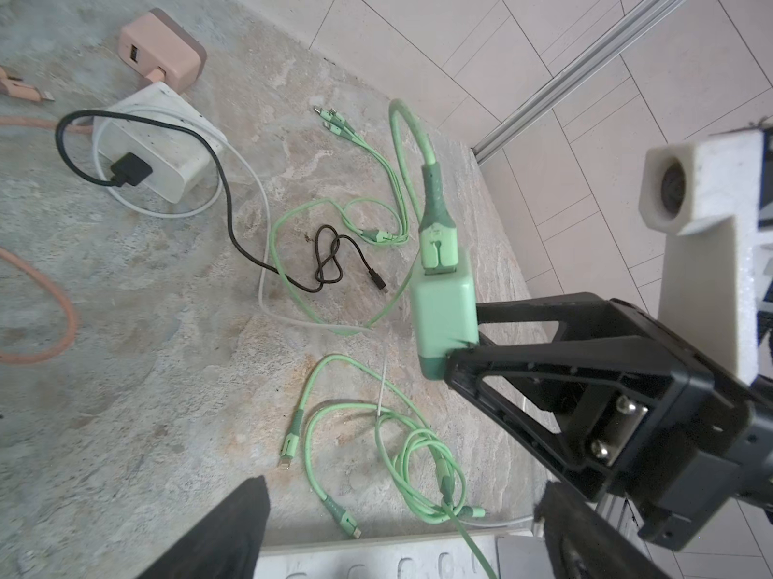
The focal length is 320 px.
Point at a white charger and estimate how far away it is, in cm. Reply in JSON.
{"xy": [174, 153], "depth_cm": 21.7}
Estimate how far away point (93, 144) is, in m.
0.189
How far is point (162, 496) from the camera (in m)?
0.176
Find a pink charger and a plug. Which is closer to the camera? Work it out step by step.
Pink charger: at (158, 49), depth ≈ 24.3 cm
Plug: at (129, 170), depth ≈ 20.5 cm
Depths: 20.5 < 24.3
Closer to the camera: plug
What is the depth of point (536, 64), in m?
0.631
